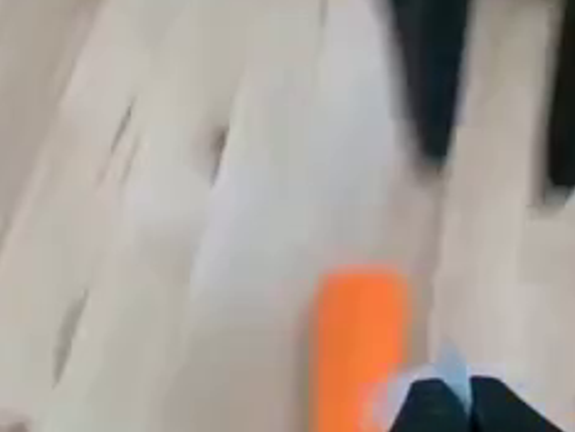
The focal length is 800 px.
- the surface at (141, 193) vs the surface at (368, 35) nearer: surface at (141, 193)
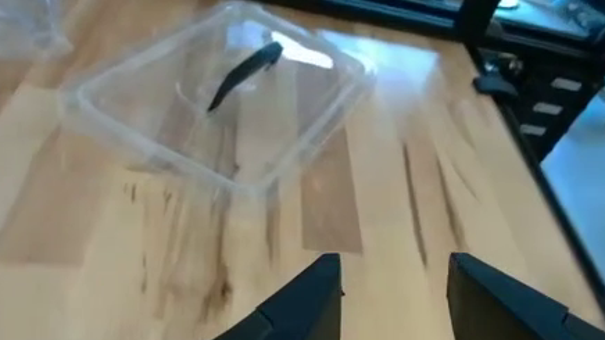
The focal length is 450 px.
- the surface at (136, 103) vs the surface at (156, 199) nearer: surface at (156, 199)
